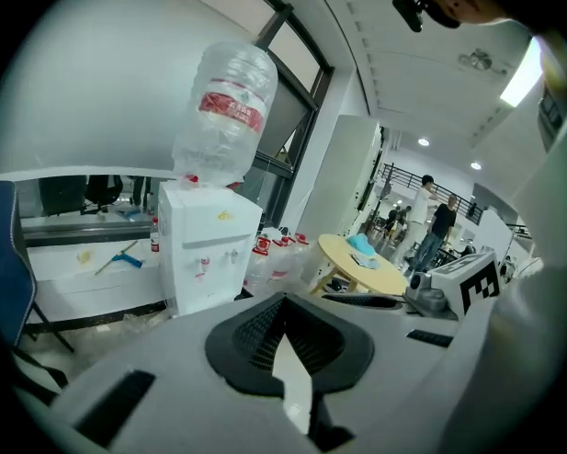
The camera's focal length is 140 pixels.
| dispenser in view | Yes |
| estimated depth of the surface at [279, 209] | 167.0 cm |
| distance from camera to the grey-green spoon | Not in view |
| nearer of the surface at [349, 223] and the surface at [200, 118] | The surface at [200, 118] |
